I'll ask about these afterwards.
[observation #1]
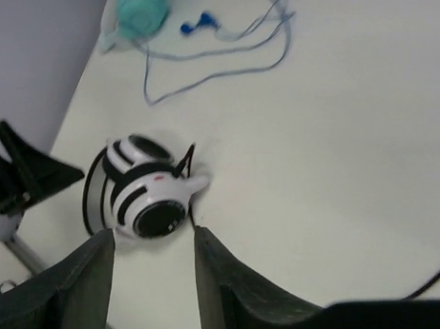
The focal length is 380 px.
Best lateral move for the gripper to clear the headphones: right.
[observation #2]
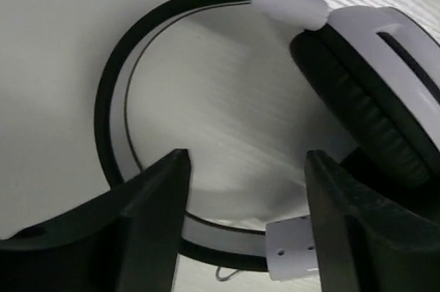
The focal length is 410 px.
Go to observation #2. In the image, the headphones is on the right.
